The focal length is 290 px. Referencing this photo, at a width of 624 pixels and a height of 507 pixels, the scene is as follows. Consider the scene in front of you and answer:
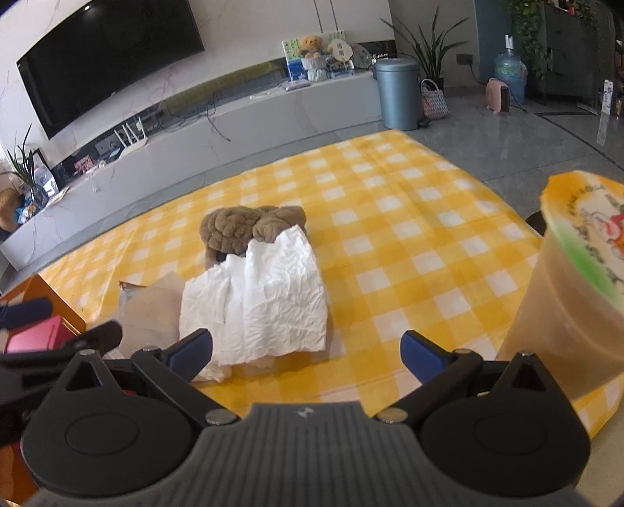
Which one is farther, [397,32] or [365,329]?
[397,32]

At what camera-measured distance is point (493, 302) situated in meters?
0.227

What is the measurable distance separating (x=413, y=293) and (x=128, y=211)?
5.690ft

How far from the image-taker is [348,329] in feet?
0.835

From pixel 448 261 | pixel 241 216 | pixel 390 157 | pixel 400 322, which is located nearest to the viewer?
pixel 400 322

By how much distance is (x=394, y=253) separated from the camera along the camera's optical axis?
11.75 inches

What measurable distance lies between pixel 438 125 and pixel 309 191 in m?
1.392

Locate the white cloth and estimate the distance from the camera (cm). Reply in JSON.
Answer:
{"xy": [265, 296], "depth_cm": 23.1}

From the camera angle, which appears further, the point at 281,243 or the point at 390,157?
the point at 390,157

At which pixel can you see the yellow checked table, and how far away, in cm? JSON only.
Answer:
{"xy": [389, 242], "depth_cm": 31.1}

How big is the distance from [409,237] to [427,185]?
106mm

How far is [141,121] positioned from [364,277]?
1.790 metres

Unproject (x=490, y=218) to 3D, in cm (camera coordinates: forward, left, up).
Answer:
(29.7, -21.8, 5.3)

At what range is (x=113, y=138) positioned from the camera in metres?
1.432

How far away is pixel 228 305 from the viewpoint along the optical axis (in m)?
0.253

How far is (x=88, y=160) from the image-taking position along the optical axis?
1468mm

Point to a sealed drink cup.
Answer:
[577, 296]

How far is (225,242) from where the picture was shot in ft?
1.049

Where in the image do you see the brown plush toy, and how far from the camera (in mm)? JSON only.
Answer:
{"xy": [242, 228], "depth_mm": 312}

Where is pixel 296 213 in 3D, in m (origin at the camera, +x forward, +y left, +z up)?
(0.320, 0.014, 0.055)

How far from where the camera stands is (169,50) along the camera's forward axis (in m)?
1.129
